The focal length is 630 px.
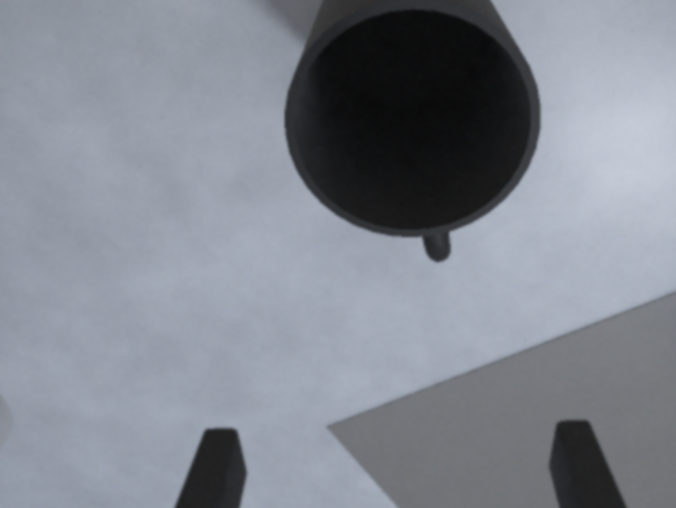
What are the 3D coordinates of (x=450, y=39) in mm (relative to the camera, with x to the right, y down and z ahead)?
(51, -97, 277)

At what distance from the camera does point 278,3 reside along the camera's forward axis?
0.278 meters

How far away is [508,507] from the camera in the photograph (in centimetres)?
47.2

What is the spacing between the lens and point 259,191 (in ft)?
1.094

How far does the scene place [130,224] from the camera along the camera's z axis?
13.81 inches

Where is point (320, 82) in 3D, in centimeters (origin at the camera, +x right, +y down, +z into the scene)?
(-0.6, -6.8, 24.8)

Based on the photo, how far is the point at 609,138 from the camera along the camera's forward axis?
0.301 meters

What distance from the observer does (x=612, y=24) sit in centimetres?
27.0

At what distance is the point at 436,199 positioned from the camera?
21.9cm

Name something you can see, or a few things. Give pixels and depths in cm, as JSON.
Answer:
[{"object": "mug", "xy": [411, 96], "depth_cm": 29.3}]

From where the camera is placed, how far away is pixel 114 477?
47.7 centimetres
